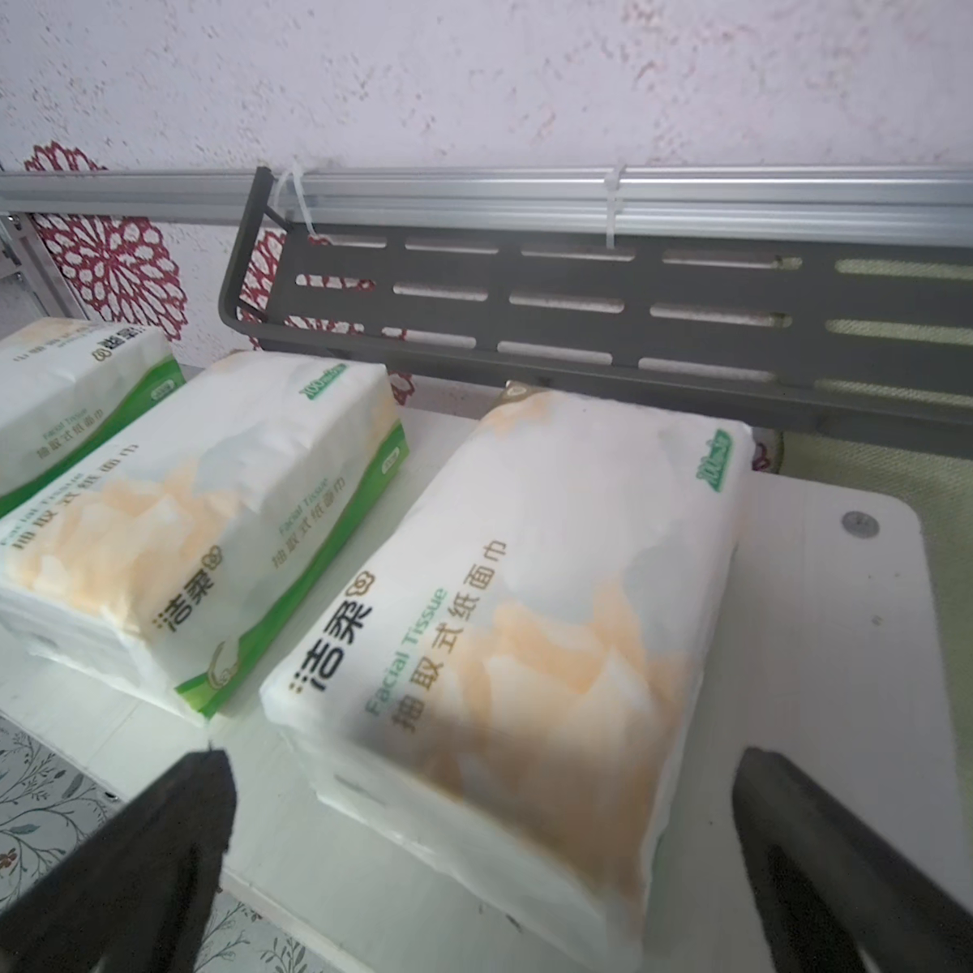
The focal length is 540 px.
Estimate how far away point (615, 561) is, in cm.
13.2
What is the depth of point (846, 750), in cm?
15.1
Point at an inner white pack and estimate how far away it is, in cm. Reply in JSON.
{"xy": [156, 562], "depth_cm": 15.8}
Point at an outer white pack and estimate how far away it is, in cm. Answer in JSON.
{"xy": [481, 704], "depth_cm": 11.0}
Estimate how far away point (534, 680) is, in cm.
11.2
